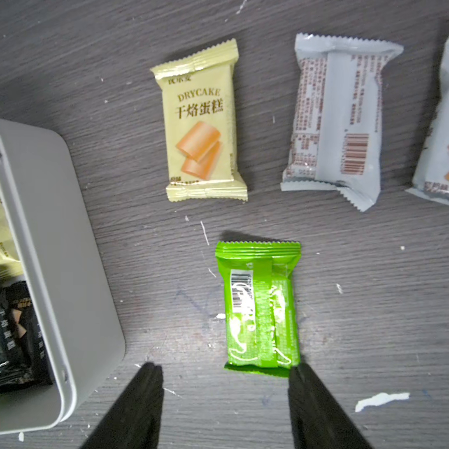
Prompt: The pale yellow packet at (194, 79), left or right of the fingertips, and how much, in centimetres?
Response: left by 2.6 centimeters

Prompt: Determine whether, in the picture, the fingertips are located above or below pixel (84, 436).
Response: above

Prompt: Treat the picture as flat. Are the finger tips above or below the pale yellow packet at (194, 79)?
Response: below

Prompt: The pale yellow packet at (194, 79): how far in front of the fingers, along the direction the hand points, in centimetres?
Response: 12.4 centimeters

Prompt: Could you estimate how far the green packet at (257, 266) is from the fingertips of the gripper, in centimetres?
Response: 8.5 centimeters

